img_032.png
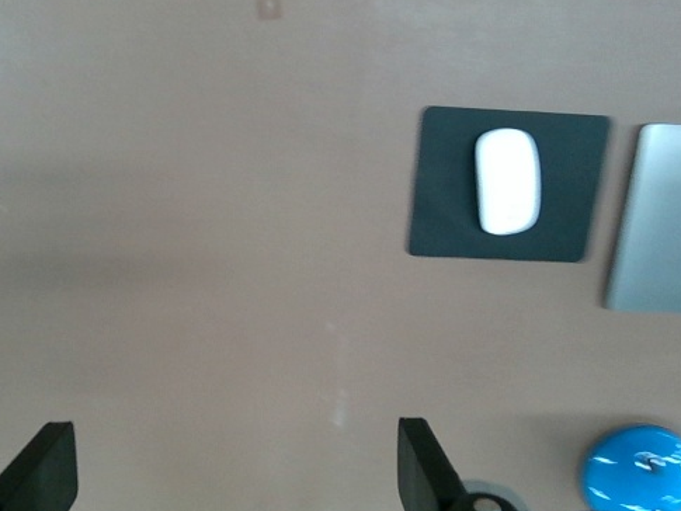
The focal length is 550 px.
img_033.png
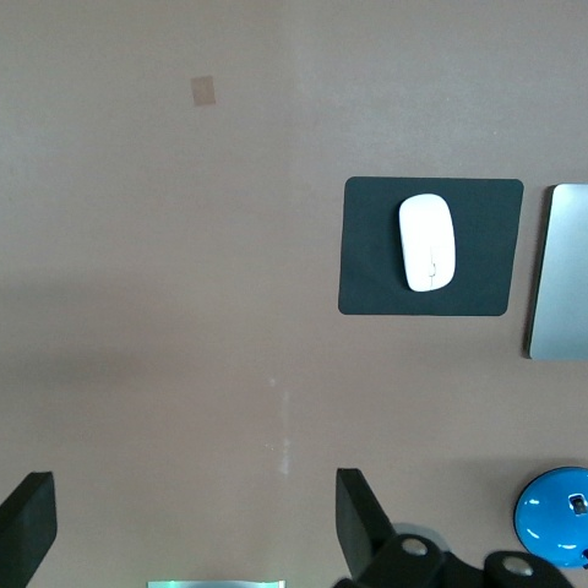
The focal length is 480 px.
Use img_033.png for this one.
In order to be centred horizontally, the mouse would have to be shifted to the left.
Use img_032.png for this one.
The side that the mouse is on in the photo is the right.
